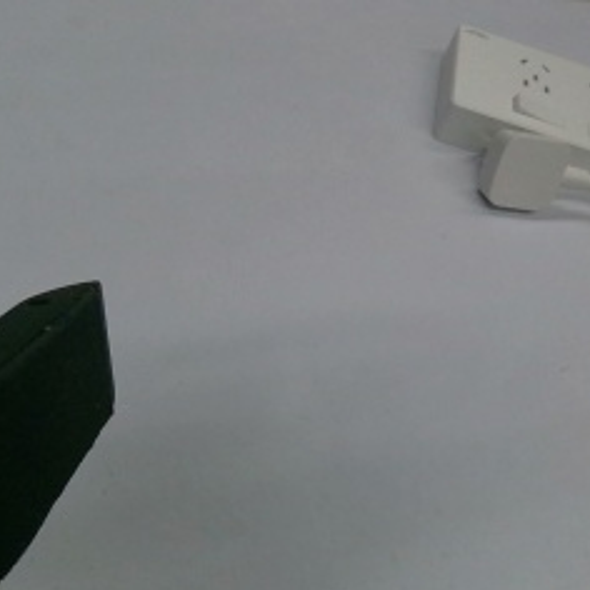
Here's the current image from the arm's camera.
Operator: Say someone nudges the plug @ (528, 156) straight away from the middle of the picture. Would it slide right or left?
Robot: right
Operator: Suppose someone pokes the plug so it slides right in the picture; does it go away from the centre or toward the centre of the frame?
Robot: away from the centre
